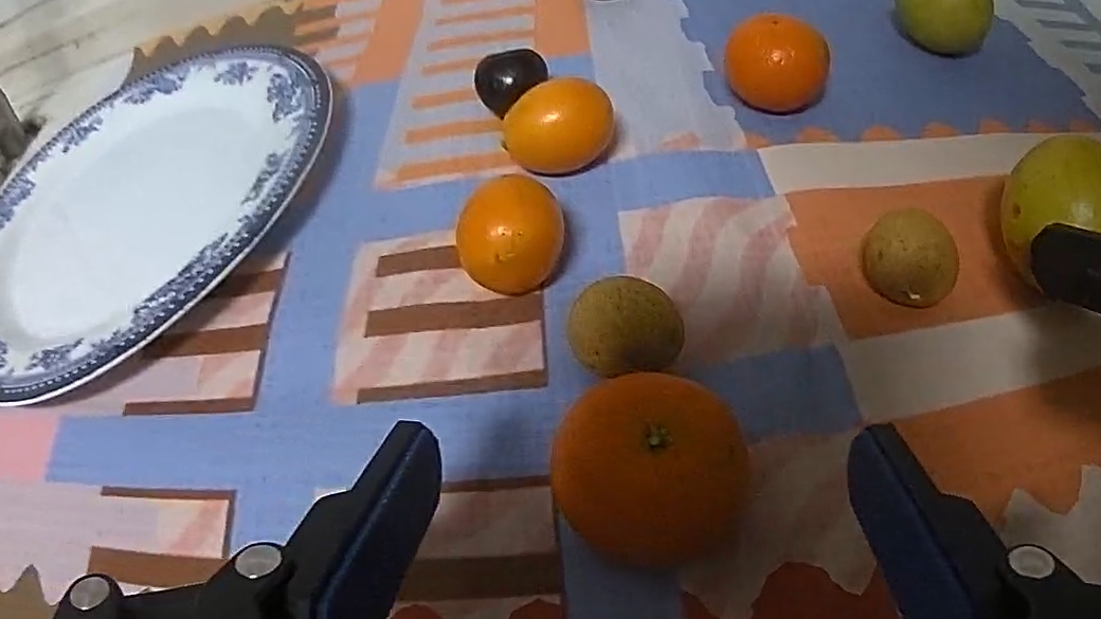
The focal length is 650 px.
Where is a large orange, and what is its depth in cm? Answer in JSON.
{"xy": [648, 456], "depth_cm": 11.5}
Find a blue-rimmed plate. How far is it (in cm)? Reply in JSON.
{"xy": [142, 203], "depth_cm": 21.5}
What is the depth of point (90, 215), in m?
0.212
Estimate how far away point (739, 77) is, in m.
0.231
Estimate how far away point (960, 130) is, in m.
0.237
